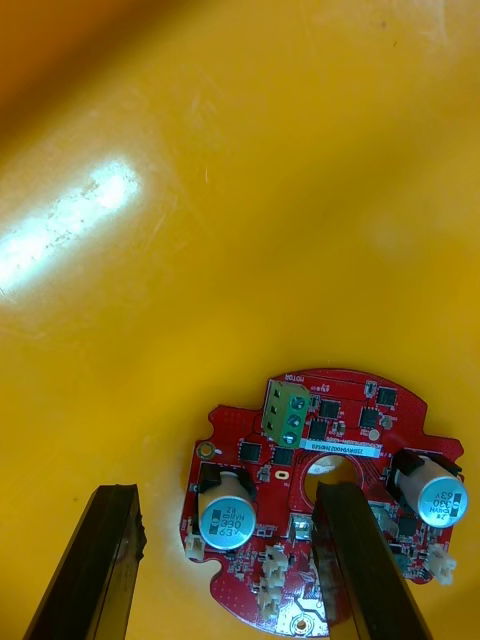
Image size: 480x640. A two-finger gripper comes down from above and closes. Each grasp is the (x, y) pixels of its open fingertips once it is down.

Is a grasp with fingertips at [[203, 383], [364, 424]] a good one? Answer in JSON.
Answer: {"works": true}

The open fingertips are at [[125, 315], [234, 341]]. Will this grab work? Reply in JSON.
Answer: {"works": false, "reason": "misses"}

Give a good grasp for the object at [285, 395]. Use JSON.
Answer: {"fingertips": [[234, 396], [334, 421]]}

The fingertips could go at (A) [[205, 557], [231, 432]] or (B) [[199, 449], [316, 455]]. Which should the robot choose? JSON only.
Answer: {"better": "A", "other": "slips"}

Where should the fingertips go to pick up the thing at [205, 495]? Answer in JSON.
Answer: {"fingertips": [[163, 508], [289, 486]]}

